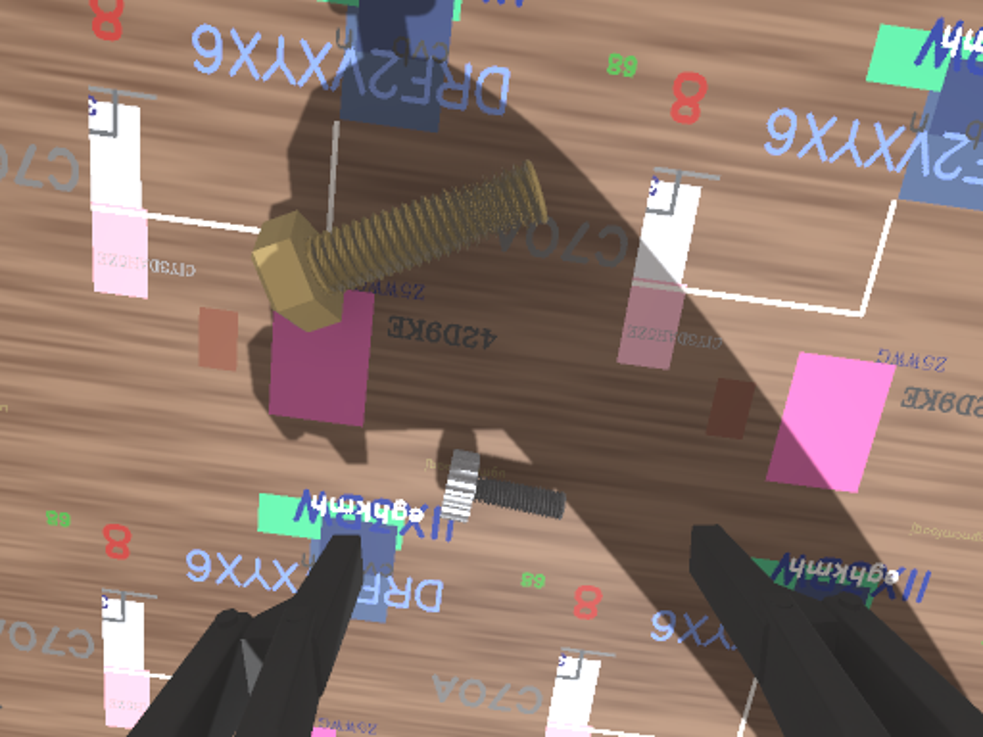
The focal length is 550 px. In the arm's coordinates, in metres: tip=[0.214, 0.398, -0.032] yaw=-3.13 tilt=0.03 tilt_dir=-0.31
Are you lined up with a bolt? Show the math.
Bolt: at (492, 492)
Where the gripper would land: (522, 503)
Error right in the image ~ -0.010 m
Error up in the image ~ 0.005 m
Image right, in the arm's axes = (cos(yaw), sin(yaw)) = (cos(-3.13), sin(-3.13)) = (-1.000, -0.012)
Image up, in the arm's axes = (-sin(yaw), cos(yaw)) = (0.012, -1.000)
Move = error right * image right + error up * image up = -0.010 * (-1.000, -0.012) + 0.005 * (0.012, -1.000) = (0.010, -0.005) m
New position = tip + move = (0.214, 0.398) + (0.010, -0.005) = (0.224, 0.393) m
Length of the move = sqrt(0.010**2 + (-0.005)**2) = 0.011 m
Lined up (within 0.02 m)? 0.011 < 0.02, so yes
